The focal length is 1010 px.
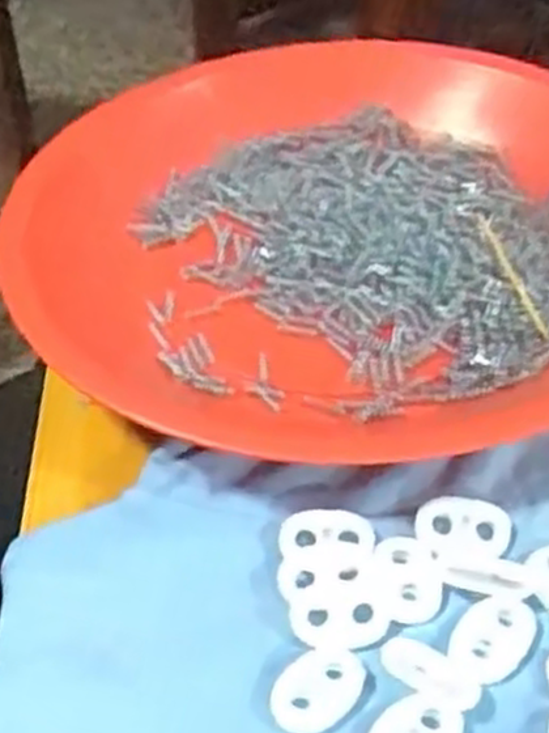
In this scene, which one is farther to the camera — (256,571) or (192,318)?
(192,318)

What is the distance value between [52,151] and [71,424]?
0.316ft

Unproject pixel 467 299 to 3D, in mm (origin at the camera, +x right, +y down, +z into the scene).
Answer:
(54, -18, 294)

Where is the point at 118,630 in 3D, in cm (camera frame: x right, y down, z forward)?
(-3.7, 6.2, 23.0)

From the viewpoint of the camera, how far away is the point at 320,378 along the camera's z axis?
27.9cm

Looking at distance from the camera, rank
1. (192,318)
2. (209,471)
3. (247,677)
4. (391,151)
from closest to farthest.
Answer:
1. (247,677)
2. (209,471)
3. (192,318)
4. (391,151)

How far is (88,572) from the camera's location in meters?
0.238

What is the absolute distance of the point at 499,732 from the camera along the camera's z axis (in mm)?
209

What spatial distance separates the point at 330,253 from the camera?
309mm

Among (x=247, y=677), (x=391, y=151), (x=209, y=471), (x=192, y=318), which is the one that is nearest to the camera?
(x=247, y=677)

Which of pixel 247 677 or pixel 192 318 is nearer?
pixel 247 677

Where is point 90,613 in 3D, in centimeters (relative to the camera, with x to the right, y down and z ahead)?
(-4.4, 5.8, 23.2)

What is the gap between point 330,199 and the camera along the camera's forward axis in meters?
0.332

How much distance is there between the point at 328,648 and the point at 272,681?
0.015 m

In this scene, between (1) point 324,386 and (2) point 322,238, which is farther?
(2) point 322,238

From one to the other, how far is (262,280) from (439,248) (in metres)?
0.053

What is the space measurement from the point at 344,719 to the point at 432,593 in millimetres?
36

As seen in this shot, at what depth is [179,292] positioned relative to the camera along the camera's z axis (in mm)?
308

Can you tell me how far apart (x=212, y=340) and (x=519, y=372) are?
8.5 centimetres

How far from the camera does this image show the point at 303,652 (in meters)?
0.220

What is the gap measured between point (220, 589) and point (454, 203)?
0.508 ft

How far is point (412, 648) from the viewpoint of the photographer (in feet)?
0.714

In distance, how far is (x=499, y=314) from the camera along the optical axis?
28.9cm
